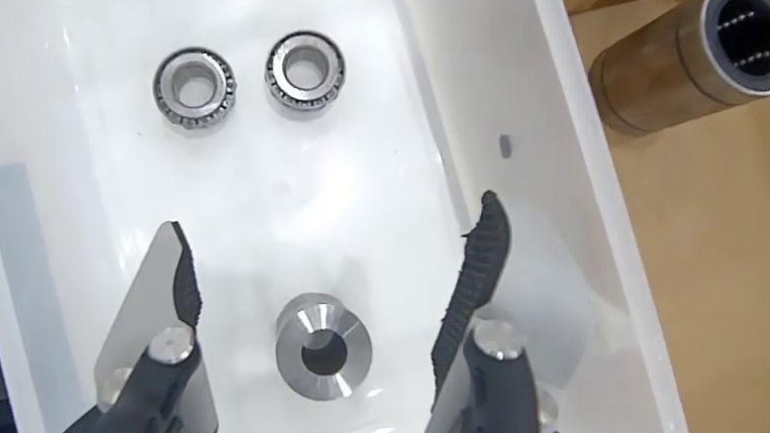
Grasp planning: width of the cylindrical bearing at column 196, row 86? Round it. 4 cm.
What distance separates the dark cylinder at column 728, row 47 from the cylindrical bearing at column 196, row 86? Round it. 24 cm.
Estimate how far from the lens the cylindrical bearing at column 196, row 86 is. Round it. 23 cm.
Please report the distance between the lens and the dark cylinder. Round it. 19 cm.
